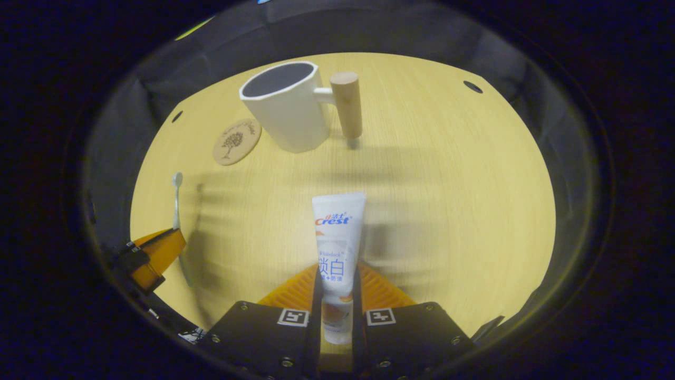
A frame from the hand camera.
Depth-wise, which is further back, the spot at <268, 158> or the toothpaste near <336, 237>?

The spot at <268, 158> is more distant.

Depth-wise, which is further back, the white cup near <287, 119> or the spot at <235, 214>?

The spot at <235, 214> is more distant.

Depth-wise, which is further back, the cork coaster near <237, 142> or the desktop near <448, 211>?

The cork coaster is more distant.

